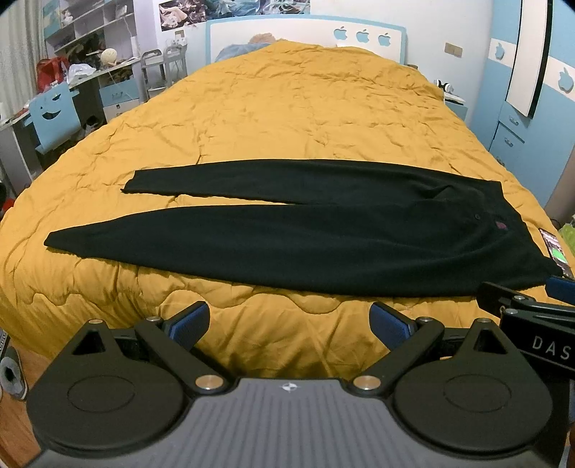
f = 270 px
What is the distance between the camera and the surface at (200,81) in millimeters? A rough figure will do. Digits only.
1090
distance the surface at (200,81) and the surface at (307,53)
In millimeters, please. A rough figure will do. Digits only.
733
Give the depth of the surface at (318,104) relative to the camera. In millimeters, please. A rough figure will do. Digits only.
948
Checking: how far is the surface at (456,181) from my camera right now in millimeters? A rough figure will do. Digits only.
558
